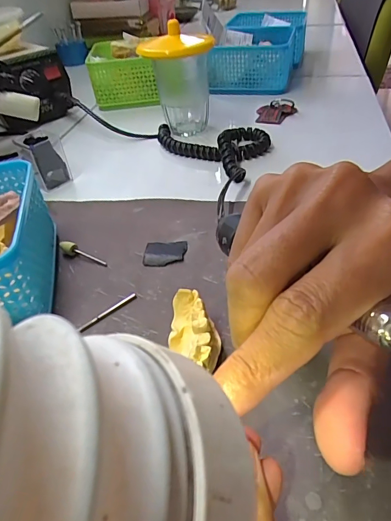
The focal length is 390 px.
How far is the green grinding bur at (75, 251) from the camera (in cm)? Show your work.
Opposite edges: (59, 248), (106, 262)
True span ≈ 3.7 cm
Span in the image = sqrt((106 - 59)^2 + (262 - 248)^2) = 49 px
Distance = focal length * true span / span in the image = 390 * 3.7 / 49 = 29.4 cm
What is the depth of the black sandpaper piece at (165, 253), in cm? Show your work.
Opposite edges: (143, 255), (186, 252)
True span ≈ 3.3 cm
Span in the image = sqrt((186 - 143)^2 + (255 - 252)^2) = 43 px
Distance = focal length * true span / span in the image = 390 * 3.3 / 43 = 29.9 cm
